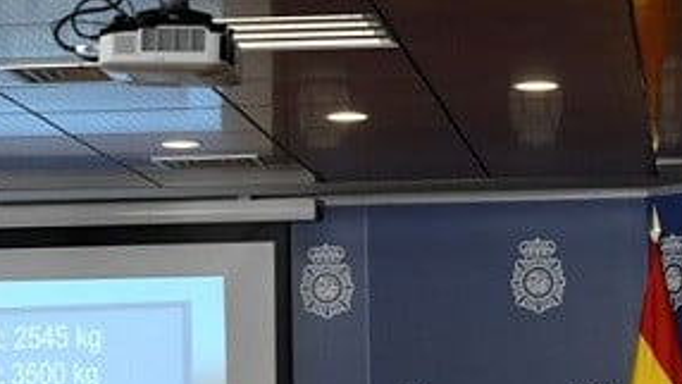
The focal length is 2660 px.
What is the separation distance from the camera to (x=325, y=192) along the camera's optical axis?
11220 millimetres

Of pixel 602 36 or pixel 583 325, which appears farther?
pixel 583 325

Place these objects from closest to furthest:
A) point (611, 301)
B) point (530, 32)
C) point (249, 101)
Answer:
1. point (530, 32)
2. point (249, 101)
3. point (611, 301)

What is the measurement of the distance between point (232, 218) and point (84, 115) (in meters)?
2.25

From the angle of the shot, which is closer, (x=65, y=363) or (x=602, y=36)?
(x=602, y=36)

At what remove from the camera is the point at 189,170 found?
423 inches

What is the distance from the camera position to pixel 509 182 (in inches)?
433

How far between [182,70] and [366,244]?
189 inches

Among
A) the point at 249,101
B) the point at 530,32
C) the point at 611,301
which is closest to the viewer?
the point at 530,32

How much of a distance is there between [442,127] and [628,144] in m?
0.77

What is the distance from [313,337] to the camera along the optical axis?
37.0 feet

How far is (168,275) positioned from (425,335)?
44.7 inches

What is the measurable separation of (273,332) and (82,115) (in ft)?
7.80

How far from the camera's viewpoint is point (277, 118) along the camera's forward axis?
9139 millimetres

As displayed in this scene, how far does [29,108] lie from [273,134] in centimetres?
100

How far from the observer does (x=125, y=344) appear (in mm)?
11321

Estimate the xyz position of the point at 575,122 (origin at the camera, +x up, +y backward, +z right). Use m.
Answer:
(0.24, -9.15, 0.81)

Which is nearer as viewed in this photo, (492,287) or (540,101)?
(540,101)

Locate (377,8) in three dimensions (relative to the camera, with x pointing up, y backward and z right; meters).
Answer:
(0.49, -7.07, 0.10)

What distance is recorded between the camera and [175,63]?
6.49m

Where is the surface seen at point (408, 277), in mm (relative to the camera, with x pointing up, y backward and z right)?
(-362, -11218, 286)

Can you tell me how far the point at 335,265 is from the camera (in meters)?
11.3

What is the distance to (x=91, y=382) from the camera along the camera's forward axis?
1131 centimetres
